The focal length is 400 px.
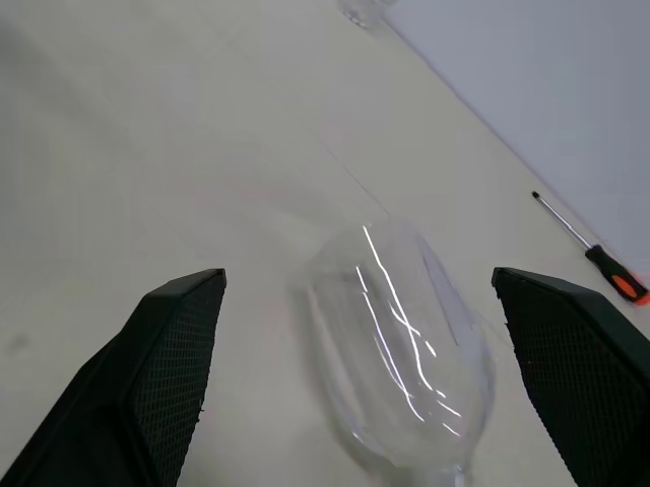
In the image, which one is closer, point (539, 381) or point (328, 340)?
point (539, 381)

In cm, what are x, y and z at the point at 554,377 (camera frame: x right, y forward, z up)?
(4.4, 7.6, -2.5)

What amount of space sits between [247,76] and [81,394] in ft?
1.005

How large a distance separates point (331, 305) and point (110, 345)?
0.162m

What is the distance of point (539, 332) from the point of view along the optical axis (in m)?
0.081

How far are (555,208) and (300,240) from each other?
44.0 centimetres

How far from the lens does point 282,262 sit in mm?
222

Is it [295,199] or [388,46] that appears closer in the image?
[295,199]

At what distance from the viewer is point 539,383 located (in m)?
0.081

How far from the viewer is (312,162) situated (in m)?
0.298

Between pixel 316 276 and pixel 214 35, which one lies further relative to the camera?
pixel 214 35

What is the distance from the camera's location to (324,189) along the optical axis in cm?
28.6

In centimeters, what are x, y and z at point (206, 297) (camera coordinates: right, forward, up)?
(-2.5, 8.9, -1.2)

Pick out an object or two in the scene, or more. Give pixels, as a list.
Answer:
- wine glass (402,351)

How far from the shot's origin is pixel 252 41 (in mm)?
360

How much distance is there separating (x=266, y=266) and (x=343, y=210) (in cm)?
8.9

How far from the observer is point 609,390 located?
0.201 ft

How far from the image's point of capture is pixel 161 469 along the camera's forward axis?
0.211ft
